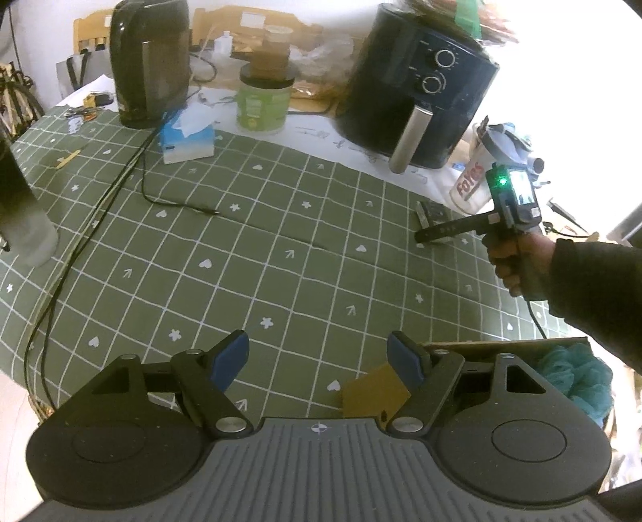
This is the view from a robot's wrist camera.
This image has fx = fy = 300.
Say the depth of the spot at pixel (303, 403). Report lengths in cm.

29.1 centimetres

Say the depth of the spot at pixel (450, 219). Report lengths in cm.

50.1 centimetres

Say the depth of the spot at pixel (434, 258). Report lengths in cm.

43.7 centimetres

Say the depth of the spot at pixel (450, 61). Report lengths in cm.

33.8 centimetres

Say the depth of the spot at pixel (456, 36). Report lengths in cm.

31.6 centimetres

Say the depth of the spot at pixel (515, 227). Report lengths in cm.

30.0 centimetres

